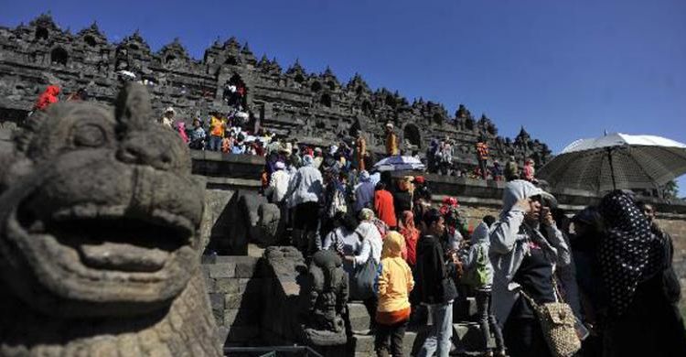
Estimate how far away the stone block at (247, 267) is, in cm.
606.6
